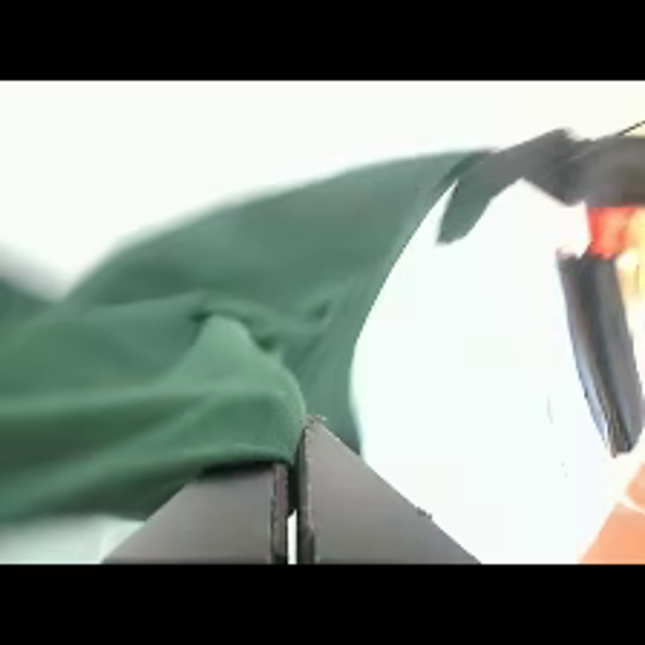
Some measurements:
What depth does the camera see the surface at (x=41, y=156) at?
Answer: 0.45 m.
